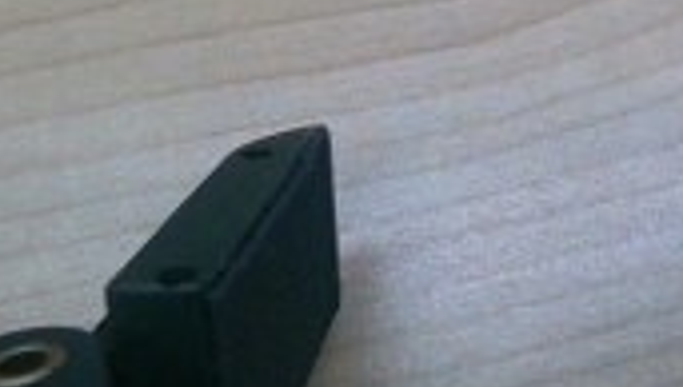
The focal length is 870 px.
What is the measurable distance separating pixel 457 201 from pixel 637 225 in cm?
2.5

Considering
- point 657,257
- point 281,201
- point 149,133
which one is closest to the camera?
point 281,201

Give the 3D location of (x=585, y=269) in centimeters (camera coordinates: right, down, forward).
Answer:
(3.2, 1.0, 11.0)

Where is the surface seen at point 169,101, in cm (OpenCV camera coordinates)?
(-2.4, -1.4, 13.2)

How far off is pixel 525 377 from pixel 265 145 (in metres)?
0.043

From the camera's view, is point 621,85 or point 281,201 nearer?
point 281,201

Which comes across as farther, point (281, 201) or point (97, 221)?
point (97, 221)

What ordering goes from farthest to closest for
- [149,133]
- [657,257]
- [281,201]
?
[149,133] → [657,257] → [281,201]

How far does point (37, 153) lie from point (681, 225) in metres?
0.090

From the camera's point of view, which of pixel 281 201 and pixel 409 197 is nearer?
pixel 281 201

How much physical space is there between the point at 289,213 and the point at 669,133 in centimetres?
6.1

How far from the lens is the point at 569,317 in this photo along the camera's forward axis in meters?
0.108

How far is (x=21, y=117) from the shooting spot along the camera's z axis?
0.135 m

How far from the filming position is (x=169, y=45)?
0.448 feet

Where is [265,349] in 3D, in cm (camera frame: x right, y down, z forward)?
(-0.6, 1.4, 8.0)

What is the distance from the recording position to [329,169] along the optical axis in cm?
9.7

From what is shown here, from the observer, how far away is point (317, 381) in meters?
0.111

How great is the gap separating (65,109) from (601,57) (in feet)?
0.256

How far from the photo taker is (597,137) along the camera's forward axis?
0.118m

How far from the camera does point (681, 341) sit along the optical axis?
10.4 centimetres

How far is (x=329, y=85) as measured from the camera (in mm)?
129

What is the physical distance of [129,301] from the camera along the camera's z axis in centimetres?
7.1
